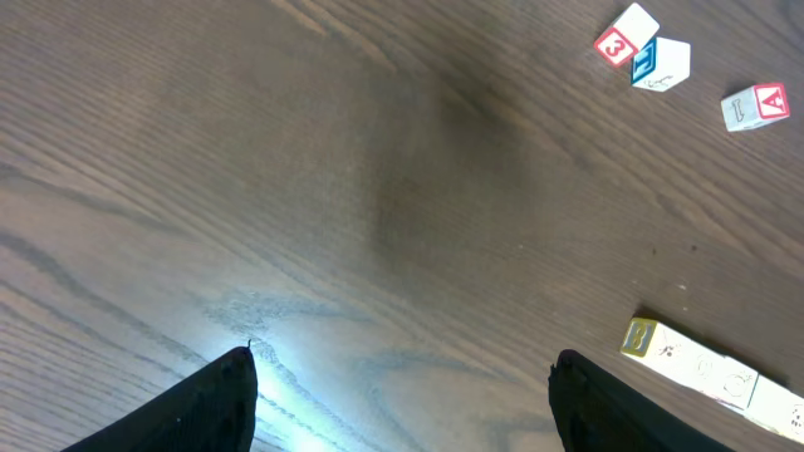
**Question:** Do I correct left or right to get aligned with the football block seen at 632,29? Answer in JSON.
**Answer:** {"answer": "right"}

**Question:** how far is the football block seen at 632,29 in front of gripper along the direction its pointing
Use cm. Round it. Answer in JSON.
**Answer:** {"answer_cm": 29}

